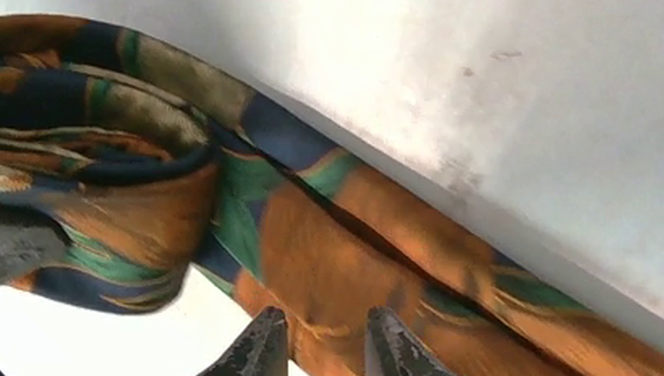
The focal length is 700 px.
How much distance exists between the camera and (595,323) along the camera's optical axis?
0.143m

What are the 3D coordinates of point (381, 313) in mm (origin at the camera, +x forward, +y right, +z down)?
(137, 10, 25)

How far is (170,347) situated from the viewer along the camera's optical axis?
0.842ft

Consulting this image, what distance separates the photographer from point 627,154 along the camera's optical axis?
132 millimetres

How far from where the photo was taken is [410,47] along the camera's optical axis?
0.153 m

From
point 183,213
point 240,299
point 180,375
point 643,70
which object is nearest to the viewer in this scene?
point 643,70

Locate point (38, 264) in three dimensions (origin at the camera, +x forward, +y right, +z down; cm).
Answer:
(17.8, -7.6, 2.0)

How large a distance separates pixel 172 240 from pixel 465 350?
0.079m

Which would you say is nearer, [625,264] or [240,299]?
[625,264]

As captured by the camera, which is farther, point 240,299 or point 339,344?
point 240,299

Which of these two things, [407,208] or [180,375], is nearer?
[407,208]

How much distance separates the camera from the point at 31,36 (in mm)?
187

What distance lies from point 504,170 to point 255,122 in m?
0.065

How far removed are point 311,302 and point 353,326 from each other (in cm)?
1.3

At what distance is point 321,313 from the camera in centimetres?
17.8

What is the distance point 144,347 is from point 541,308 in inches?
6.80

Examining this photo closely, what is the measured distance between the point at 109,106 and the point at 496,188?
0.101m

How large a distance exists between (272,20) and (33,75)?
0.063 m

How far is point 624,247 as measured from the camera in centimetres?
13.8

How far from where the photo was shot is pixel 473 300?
0.157 m

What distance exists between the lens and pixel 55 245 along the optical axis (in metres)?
0.174

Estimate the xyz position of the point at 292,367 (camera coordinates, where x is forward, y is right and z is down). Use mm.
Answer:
(214, -13, 56)

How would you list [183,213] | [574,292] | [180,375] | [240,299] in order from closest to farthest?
[574,292] < [183,213] < [240,299] < [180,375]
